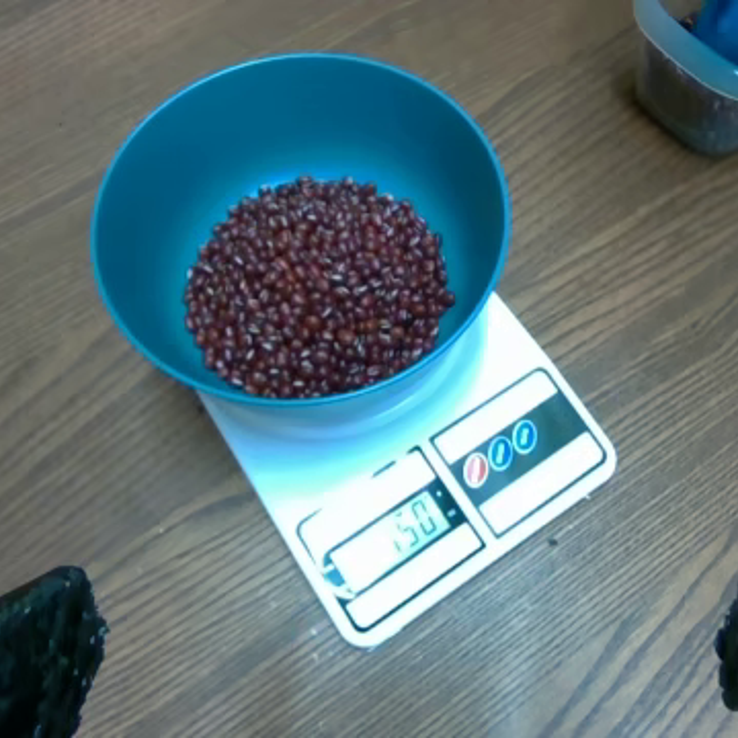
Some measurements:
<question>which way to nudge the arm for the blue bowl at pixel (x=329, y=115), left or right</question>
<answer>left</answer>
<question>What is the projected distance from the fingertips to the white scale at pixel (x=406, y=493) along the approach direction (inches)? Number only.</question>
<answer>7.1</answer>
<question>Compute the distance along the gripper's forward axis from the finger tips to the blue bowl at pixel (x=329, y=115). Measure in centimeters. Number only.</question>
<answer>27.0</answer>
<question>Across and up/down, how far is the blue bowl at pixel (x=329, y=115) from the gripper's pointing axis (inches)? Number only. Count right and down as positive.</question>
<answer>-1.8, -1.7</answer>
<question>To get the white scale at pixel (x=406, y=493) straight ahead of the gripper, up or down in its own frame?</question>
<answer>down</answer>
